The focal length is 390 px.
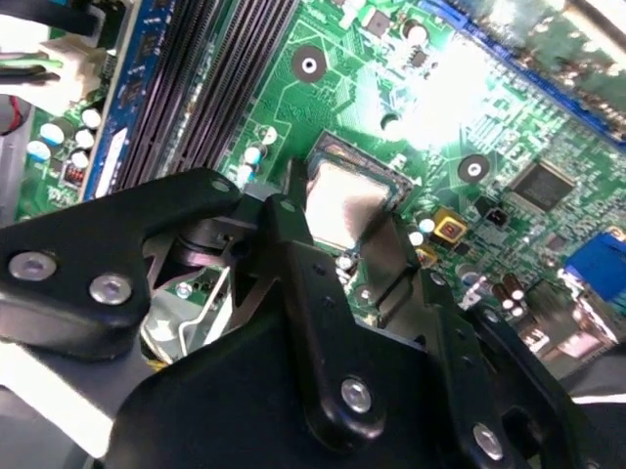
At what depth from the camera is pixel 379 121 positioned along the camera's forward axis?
0.469 ft

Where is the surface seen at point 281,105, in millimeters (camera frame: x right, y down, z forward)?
(-11, -46, 140)

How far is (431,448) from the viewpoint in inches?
2.75

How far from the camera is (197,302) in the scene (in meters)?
0.192

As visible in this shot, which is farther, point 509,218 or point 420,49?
point 509,218

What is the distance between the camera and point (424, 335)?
0.100m

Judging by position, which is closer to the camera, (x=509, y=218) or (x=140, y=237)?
(x=140, y=237)

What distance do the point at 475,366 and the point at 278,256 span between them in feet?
0.170

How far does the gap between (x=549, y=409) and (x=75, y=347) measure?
0.103 metres

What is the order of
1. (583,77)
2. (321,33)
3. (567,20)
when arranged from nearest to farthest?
(567,20) → (583,77) → (321,33)

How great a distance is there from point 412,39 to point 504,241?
9.6 cm

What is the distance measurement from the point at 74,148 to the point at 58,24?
5.6cm

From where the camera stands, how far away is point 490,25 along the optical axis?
10.2 cm

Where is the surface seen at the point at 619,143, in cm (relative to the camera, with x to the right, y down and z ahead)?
(10.8, -3.1, 13.5)

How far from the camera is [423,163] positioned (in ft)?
0.497

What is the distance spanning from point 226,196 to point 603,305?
0.164 meters

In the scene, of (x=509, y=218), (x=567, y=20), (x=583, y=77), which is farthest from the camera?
(x=509, y=218)

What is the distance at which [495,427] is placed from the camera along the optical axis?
72mm

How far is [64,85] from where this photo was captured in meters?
0.116

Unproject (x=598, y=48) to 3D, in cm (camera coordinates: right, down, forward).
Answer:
(4.8, -3.1, 6.5)

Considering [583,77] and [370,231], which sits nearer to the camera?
[583,77]

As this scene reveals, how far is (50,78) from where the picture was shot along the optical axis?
0.370 ft

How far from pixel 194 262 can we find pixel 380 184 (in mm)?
77
